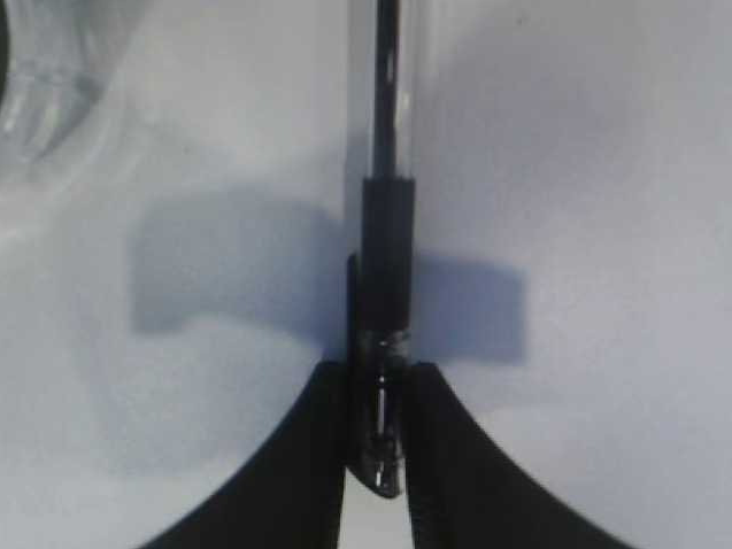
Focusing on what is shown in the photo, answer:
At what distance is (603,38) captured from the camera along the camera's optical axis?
103 mm

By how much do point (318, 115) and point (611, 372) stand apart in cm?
8.0

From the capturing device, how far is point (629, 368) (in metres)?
0.120

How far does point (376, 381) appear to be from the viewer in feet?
0.369

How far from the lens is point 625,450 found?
0.125 metres

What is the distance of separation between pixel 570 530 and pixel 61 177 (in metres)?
0.099

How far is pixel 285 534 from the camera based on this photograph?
64mm

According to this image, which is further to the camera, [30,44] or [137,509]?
[137,509]

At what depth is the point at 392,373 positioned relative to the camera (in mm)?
112

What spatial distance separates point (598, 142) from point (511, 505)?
0.070 m

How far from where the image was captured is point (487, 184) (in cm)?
10.9

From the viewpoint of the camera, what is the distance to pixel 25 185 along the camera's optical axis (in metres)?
0.103

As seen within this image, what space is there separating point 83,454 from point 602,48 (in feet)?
0.424

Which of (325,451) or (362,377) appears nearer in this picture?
(325,451)

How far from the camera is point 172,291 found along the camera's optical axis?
0.111m

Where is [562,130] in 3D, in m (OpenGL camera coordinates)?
(0.037, 0.027, -0.107)

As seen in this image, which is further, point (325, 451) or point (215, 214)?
point (215, 214)

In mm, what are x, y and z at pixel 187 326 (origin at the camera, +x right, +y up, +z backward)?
(-35, -10, -113)

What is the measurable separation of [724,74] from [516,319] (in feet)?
0.198

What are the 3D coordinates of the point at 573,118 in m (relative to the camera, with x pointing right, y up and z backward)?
(0.039, 0.029, -0.106)

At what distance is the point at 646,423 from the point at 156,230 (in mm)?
109
